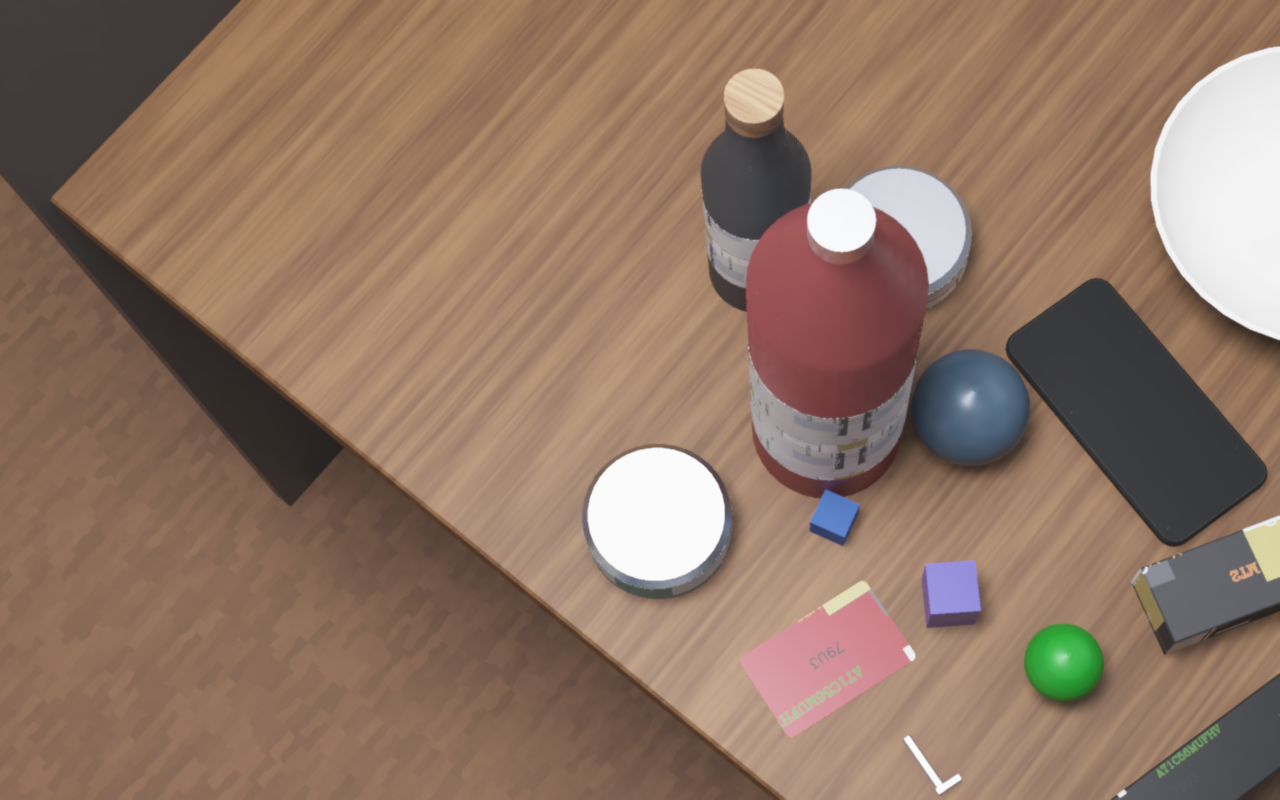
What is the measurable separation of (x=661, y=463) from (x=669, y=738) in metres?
0.747

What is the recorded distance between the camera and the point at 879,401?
41.82 inches

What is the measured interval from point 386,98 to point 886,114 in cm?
31.2

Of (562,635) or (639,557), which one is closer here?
(639,557)

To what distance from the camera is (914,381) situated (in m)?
1.236

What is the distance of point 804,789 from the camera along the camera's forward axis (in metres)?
1.167

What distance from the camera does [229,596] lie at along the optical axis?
195.7cm

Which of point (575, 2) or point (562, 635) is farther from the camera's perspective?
point (562, 635)

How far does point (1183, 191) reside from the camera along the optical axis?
4.065ft

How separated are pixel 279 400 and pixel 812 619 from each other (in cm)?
73.9

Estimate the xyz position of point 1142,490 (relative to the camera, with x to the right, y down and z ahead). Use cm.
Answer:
(28.7, 5.2, 119.9)

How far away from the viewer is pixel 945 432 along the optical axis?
3.837 ft

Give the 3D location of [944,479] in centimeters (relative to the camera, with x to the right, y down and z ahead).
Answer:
(17.7, 4.6, 121.6)

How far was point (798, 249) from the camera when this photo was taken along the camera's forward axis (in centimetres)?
96.6

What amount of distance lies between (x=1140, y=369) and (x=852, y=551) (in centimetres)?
20.0

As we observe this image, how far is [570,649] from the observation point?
1921 mm

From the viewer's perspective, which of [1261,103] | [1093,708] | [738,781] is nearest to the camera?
[1093,708]
